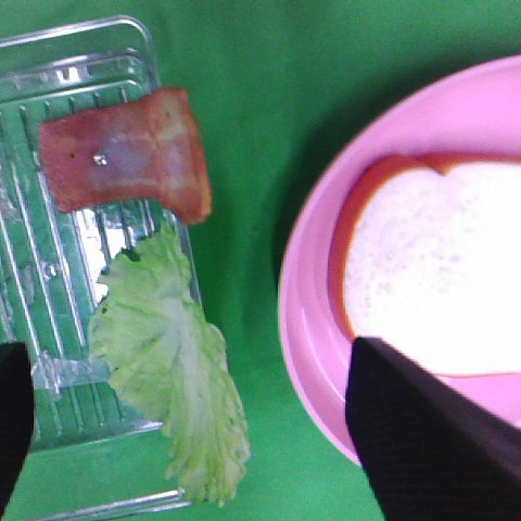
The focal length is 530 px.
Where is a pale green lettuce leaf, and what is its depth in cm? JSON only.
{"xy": [164, 355], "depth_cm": 25.2}
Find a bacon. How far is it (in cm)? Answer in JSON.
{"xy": [138, 149], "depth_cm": 23.5}
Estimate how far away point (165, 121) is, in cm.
17.2
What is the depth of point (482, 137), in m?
0.238
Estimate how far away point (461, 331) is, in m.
0.241
